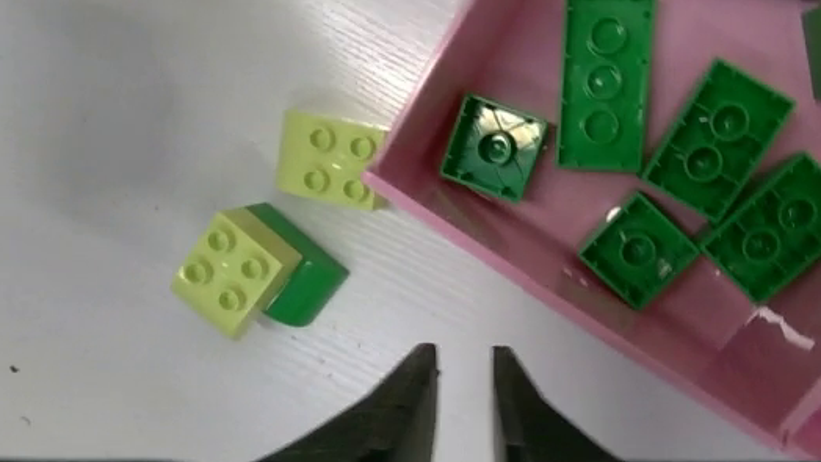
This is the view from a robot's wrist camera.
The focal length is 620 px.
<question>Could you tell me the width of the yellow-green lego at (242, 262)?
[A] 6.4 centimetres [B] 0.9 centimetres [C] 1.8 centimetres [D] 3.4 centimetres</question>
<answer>[D] 3.4 centimetres</answer>
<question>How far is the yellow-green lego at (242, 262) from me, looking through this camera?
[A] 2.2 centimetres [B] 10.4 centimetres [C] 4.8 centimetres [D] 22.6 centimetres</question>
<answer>[D] 22.6 centimetres</answer>
